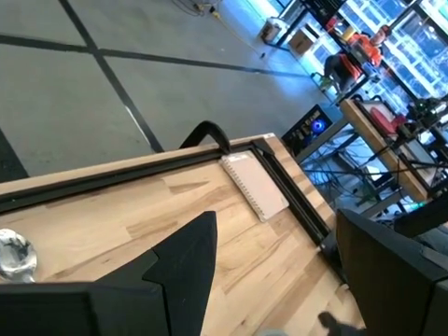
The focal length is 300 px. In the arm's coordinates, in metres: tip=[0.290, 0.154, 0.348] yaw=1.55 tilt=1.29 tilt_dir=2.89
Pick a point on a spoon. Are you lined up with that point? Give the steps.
Spoon: at (12, 253)
Where the gripper would land if lowered straight down: below the image
Error right in the image ≈ -0.091 m
Error up in the image ≈ 0.129 m
Image right, in the arm's axes = (cos(yaw), sin(yaw)) = (cos(1.55), sin(1.55)) = (0.021, 1.000)
Image up, in the arm's axes = (-sin(yaw), cos(yaw)) = (-1.000, 0.021)
Move = error right × image right + error up × image up = -0.091 × (0.021, 1.000) + 0.129 × (-1.000, 0.021) = (-0.131, -0.088) m
Target = tip + move = (0.290, 0.154) + (-0.131, -0.088) = (0.159, 0.066) m
Distance to move = √((-0.131)² + (-0.088)²) = 0.158 m
Lined up (within 0.02 m)? 0.158 ≥ 0.02, so no
